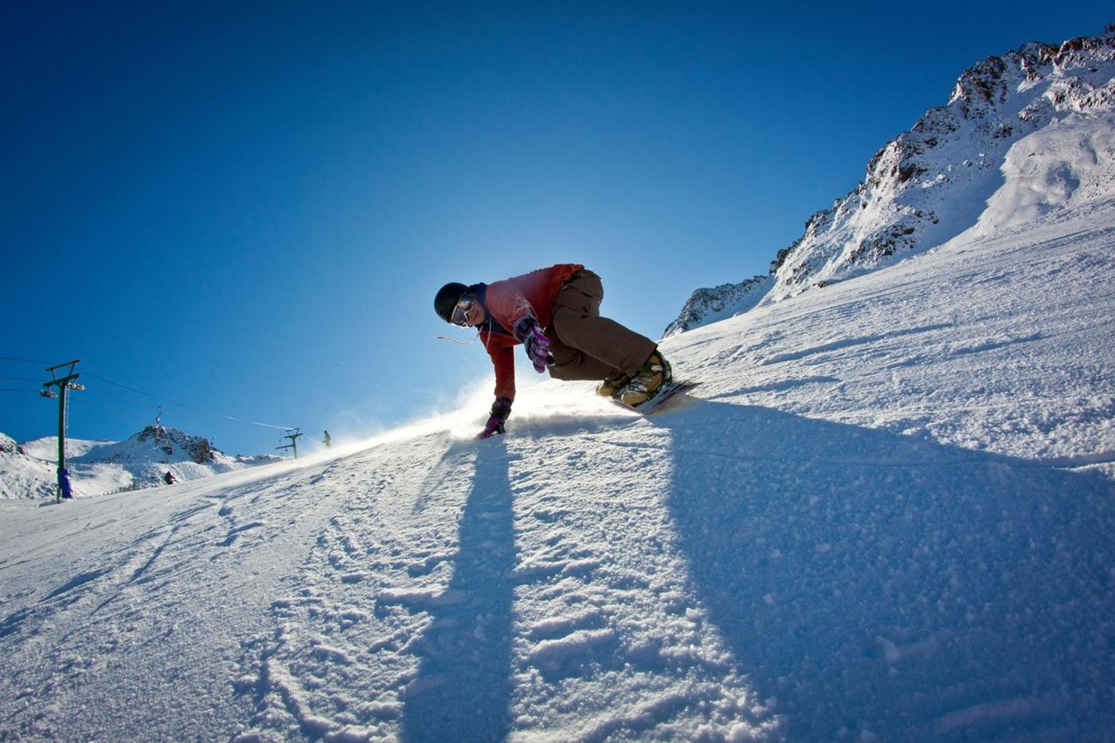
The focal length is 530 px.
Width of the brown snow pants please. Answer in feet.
about 1.3 ft
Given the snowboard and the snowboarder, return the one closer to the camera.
the snowboard
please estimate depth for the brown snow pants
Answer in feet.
about 8.7 ft
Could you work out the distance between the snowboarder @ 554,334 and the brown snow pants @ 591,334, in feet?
about 1.1 ft
